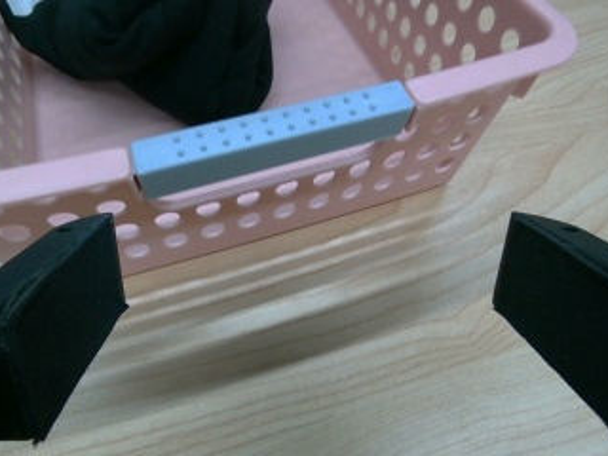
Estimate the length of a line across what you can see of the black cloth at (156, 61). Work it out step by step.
Real span ≈ 12.0 cm
Edge pixels: (48, 61), (270, 61)
Apparent span = 270 - 48 = 222 px
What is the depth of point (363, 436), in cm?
14.8
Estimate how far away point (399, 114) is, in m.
0.116
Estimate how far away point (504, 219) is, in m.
0.195
